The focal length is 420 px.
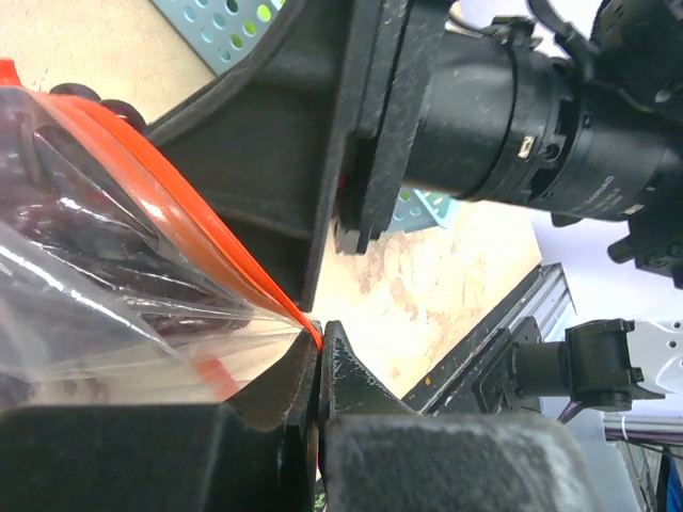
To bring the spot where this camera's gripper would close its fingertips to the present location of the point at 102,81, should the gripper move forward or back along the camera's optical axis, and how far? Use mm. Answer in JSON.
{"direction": "forward", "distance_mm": 86}

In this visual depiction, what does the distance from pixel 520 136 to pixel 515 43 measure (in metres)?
0.033

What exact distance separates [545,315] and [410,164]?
23.32 inches

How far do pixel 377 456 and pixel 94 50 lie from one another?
0.930 ft

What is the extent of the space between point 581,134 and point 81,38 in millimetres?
259

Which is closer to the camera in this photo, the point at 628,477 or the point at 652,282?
the point at 652,282

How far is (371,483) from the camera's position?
3.1 centimetres

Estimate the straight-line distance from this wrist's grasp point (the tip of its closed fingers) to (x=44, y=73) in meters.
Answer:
0.204

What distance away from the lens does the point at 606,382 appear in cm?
40.6

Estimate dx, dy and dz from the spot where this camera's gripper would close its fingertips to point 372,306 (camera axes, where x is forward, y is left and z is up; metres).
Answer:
(0.213, -0.031, -0.016)

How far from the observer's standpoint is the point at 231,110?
0.342 ft

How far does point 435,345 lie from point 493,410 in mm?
112

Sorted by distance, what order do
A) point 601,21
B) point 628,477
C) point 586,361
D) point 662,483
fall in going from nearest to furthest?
point 601,21, point 586,361, point 628,477, point 662,483

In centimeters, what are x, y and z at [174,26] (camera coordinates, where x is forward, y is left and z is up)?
(27.5, 11.5, 15.6)

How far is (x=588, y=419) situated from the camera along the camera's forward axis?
2.210ft

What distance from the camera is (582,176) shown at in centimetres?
14.3

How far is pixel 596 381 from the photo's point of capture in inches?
16.31

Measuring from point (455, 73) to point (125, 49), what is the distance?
0.218 metres

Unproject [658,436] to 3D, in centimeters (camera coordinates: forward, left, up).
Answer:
(65.3, -49.7, -28.2)

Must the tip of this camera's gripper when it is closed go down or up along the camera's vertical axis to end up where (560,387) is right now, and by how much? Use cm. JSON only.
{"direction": "down", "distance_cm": 12.0}

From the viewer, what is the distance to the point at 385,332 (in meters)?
0.367

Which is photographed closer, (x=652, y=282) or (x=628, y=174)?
(x=628, y=174)

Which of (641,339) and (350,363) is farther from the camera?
(641,339)

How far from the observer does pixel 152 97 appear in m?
0.253

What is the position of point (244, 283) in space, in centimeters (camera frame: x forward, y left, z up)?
(11.5, 2.8, -0.7)

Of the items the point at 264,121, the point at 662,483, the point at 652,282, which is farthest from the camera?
the point at 662,483

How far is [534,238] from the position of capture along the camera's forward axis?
0.691 m
